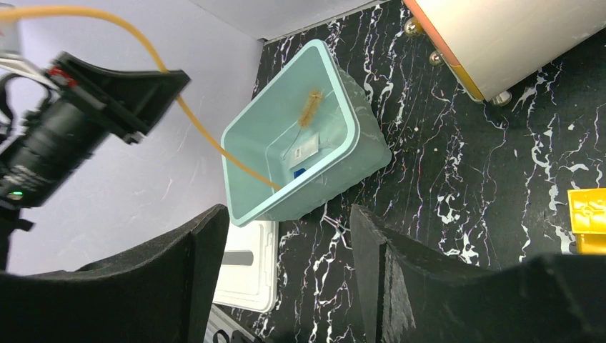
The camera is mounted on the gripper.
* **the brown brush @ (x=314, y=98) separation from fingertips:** 44.6 cm
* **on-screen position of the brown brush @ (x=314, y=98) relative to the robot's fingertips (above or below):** above
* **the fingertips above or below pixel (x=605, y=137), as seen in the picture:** below
